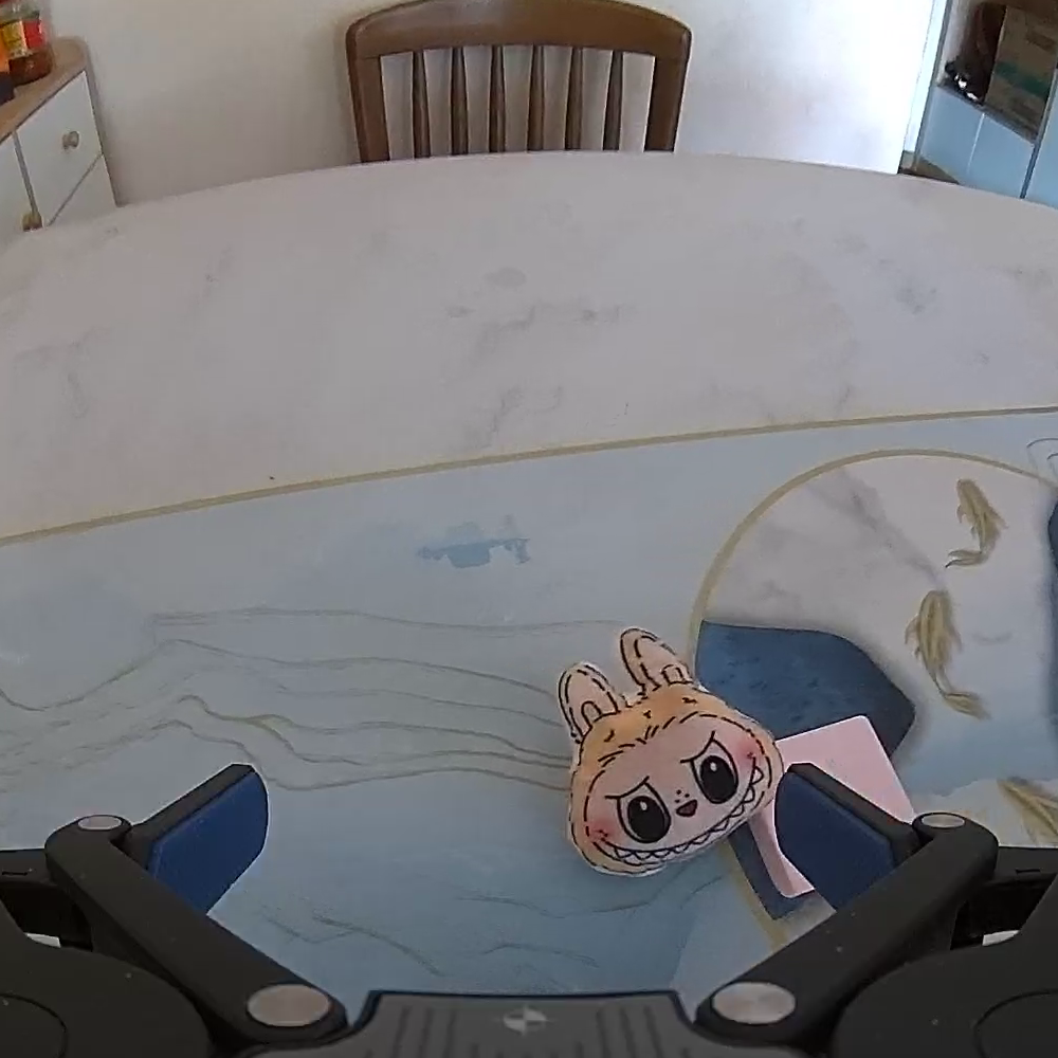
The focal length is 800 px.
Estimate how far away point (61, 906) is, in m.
0.082
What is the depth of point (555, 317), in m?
0.348
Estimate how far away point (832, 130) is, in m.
1.099
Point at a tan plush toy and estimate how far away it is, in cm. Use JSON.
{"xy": [669, 767], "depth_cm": 17.8}
